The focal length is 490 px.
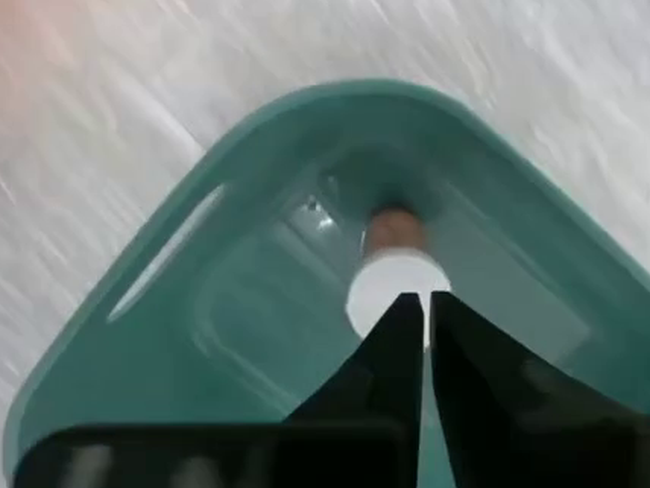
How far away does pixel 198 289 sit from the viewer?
19.5cm

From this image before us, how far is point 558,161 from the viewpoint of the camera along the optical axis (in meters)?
0.165

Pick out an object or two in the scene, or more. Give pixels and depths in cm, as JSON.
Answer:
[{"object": "bottle", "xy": [392, 282], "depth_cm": 11.7}]

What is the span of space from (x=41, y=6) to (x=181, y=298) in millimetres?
107

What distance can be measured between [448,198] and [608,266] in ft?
0.220

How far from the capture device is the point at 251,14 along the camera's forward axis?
162 millimetres

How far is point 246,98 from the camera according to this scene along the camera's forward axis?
170 mm

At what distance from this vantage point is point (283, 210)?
0.597 feet

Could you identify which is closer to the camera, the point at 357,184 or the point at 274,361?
the point at 357,184

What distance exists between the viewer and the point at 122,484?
0.129ft

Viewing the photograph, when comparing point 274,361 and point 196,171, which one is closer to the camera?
point 196,171

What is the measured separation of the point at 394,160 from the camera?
0.564ft

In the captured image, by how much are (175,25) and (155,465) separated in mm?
159

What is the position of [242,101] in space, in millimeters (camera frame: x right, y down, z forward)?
(-27, -48, 171)

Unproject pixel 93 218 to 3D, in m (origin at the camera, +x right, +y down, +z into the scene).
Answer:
(-0.083, -0.009, 0.191)

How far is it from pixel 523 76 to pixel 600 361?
0.117 m

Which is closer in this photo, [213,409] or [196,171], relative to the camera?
[196,171]

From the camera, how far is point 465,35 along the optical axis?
0.509 ft
